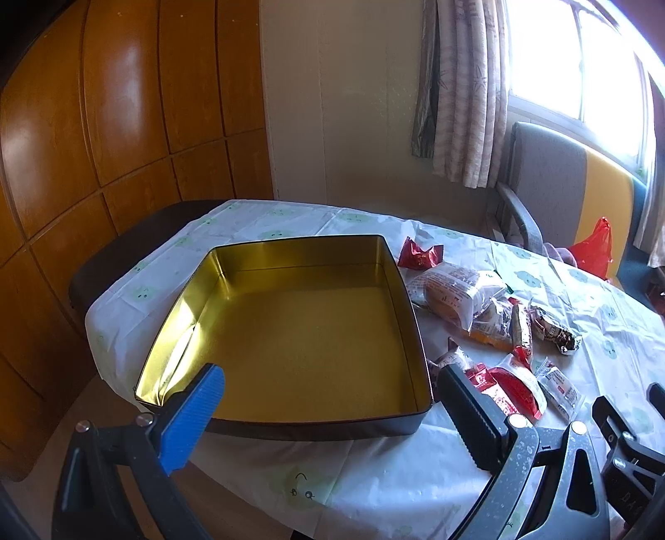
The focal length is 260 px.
Prompt: So how far away from us is the spot at pixel (262, 503) in this picture? Round it.
Response: approx. 16cm

Prompt: Say the depth of the spot at pixel (464, 264). Round it.
Response: approx. 41cm

Prompt: Please report the distance between the lens and the spot at pixel (212, 387). Round it.
Response: approx. 9cm

Prompt: What is the direct line distance between the spot at pixel (540, 283) and the spot at pixel (212, 387)? Round it.
Response: approx. 53cm

Prompt: If you measured straight from the spot at pixel (422, 301) to the spot at pixel (240, 108) with a ruler, what would you get? Round it.
Response: approx. 154cm

Prompt: Depth of the spot at pixel (240, 108) from the viewer? Round it.
Response: approx. 117cm

